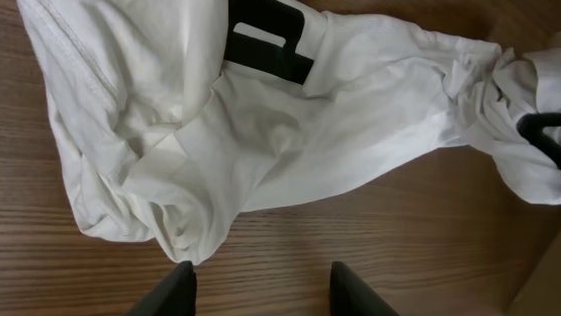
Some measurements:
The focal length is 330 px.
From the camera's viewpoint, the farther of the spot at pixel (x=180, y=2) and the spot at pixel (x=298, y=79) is the spot at pixel (x=298, y=79).
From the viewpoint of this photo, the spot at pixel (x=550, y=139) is 0.25 m away.
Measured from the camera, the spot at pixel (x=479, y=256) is 0.61 m away.
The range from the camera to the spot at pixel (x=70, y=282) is 0.25 m.
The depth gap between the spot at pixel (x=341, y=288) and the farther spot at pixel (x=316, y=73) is 0.19 m.
